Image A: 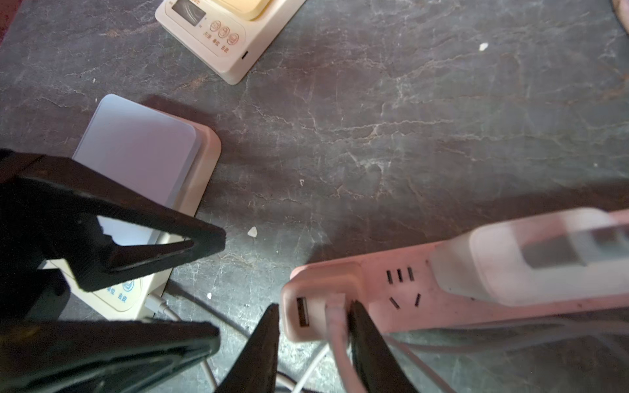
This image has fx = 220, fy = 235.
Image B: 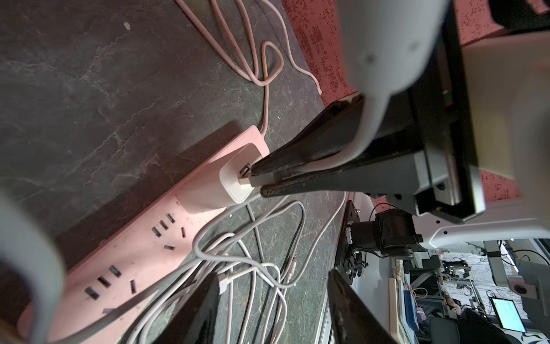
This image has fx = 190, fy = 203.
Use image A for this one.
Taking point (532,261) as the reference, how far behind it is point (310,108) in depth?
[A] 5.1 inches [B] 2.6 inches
A
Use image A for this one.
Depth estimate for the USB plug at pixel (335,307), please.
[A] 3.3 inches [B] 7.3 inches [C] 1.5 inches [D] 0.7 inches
A
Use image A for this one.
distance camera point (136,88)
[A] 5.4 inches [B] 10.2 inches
B
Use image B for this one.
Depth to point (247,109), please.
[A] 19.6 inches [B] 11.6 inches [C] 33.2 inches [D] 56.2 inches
B
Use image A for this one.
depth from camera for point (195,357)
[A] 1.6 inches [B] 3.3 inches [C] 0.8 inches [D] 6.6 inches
B
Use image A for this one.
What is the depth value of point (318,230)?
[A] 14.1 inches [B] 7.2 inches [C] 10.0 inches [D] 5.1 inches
B
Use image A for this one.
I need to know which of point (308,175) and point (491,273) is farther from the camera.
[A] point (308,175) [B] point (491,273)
A
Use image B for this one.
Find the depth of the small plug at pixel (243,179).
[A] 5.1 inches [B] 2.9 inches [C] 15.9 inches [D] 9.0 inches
A
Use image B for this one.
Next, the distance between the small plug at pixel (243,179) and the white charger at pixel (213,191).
0.8 inches
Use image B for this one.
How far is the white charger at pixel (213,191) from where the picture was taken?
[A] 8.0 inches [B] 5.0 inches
B
